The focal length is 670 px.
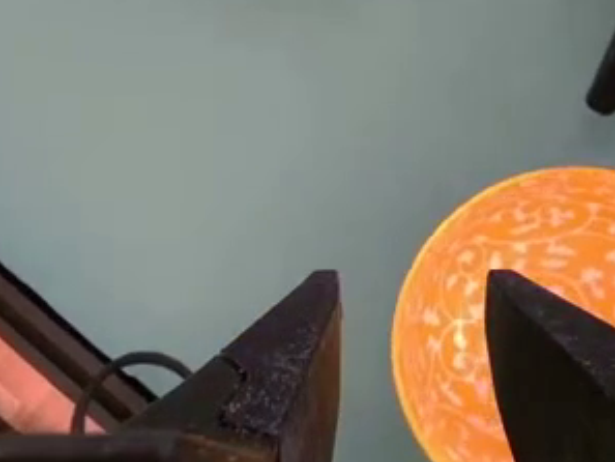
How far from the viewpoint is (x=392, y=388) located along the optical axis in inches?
11.12

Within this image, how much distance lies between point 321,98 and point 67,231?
0.415 ft

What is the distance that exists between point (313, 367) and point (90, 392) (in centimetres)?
23.6

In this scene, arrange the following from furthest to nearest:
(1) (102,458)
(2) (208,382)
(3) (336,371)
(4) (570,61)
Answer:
(4) (570,61), (3) (336,371), (2) (208,382), (1) (102,458)

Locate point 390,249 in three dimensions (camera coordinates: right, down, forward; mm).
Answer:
(36, 8, 285)

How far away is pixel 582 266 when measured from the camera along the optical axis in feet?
0.730

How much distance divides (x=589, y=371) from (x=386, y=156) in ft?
0.729

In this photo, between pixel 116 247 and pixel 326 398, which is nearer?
pixel 326 398

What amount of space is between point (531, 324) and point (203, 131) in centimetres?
23.3

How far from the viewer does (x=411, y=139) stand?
0.938 ft

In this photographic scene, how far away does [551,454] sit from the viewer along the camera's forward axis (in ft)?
0.262

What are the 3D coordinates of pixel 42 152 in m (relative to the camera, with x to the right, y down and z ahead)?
(-0.118, -0.036, 0.307)

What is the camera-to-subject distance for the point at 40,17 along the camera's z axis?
1.017 feet

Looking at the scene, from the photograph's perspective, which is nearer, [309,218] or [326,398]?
[326,398]

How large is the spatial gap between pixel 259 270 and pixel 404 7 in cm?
13.2

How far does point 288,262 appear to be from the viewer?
0.953 feet

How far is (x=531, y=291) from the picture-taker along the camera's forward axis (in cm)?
9.5

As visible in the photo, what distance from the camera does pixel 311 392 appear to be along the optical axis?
75 millimetres

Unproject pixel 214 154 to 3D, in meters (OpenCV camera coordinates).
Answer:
(-0.040, -0.034, 0.297)

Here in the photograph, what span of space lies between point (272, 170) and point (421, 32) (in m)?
0.090

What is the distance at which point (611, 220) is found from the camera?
0.720 ft

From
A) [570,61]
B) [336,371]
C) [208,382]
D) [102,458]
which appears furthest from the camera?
[570,61]

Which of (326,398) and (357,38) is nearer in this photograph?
(326,398)
